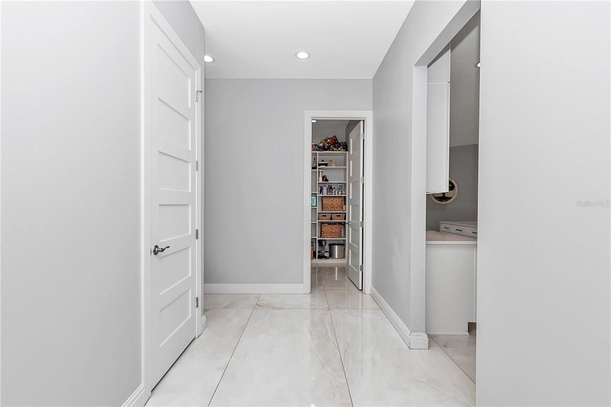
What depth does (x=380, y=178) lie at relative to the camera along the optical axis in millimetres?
3834

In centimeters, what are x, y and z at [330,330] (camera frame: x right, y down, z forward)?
(22, 111, 304)

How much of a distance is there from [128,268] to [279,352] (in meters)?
1.34

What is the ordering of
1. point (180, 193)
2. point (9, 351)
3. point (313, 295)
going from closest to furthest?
point (9, 351), point (180, 193), point (313, 295)

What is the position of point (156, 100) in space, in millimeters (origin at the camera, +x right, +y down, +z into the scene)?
(-872, -600, 2031)

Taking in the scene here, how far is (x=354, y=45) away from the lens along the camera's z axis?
3.37m

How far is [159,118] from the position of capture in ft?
6.89

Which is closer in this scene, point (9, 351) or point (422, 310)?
point (9, 351)

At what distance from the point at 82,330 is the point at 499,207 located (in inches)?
71.4

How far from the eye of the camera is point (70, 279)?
132 cm

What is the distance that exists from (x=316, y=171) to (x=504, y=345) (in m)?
5.22

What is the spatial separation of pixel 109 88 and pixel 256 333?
2.20 m

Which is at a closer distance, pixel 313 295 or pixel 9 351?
pixel 9 351

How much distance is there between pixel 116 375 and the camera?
1640 mm

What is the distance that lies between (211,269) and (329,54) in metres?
2.83

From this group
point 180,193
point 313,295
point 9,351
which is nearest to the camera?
point 9,351

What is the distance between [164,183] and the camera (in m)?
2.18

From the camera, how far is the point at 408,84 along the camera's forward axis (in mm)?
2828

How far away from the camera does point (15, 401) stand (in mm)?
1084

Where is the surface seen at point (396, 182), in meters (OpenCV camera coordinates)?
(0.83, -0.19, 3.17)

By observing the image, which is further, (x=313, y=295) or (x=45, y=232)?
(x=313, y=295)

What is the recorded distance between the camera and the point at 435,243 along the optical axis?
2871 mm

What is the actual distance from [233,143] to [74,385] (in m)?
3.27
